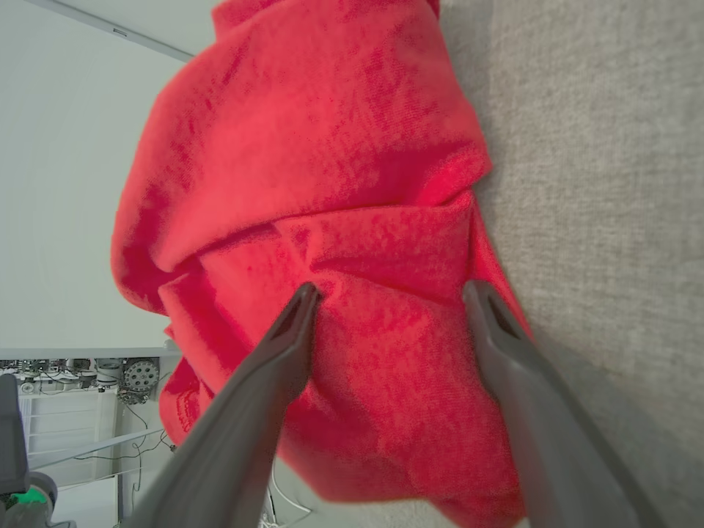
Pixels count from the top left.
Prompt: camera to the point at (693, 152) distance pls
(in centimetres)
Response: 6.8 cm

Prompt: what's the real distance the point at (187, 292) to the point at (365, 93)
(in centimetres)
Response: 11.0 cm

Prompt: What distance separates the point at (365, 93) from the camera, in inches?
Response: 4.1 in

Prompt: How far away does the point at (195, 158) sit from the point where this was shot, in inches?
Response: 5.4 in

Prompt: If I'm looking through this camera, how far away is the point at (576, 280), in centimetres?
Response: 8.8 cm

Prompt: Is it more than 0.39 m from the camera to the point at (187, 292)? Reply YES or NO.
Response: NO

